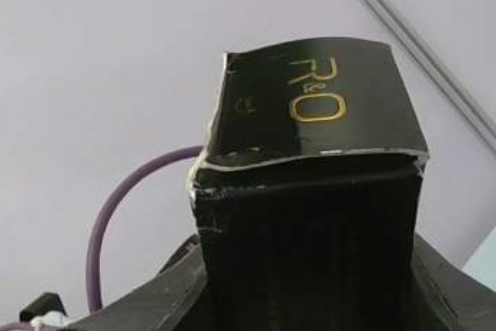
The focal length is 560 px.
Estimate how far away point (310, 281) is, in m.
0.10
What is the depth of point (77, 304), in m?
0.81
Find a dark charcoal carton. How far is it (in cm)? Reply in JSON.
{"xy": [305, 181], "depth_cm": 8.7}
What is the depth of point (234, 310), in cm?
10.1
